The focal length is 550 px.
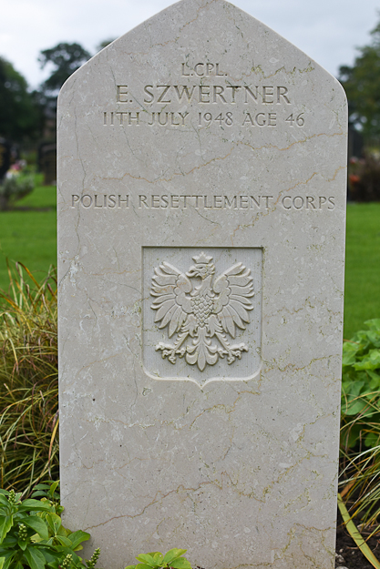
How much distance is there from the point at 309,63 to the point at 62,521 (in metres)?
2.10

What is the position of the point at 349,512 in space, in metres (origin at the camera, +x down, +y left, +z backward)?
(1.15, -0.80, -2.75)

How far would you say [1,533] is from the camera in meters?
1.83

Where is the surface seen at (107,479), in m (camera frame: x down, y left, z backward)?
(0.81, 0.35, -2.26)

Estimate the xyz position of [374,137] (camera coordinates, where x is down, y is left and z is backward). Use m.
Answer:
(-13.78, -17.30, -51.71)

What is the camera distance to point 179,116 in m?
2.12

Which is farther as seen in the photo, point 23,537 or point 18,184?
point 18,184

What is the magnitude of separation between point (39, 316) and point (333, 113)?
219 centimetres

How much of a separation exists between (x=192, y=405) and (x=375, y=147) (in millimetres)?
46769

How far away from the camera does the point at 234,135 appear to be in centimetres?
212

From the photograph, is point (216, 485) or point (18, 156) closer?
point (216, 485)

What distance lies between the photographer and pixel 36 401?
2827 millimetres

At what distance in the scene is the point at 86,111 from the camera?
6.94ft

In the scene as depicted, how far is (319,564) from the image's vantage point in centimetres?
230

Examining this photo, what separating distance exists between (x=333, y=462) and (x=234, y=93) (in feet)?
5.07

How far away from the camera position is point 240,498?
7.45 feet

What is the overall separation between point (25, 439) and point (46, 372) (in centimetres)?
40

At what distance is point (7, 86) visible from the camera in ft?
162

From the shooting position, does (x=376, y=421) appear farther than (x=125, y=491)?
Yes

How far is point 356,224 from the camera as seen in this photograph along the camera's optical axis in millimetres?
10914

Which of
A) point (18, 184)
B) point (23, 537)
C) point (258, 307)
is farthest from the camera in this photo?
point (18, 184)

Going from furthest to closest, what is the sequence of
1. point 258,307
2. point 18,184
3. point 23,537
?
1. point 18,184
2. point 258,307
3. point 23,537

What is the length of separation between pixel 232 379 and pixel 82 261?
0.78 meters
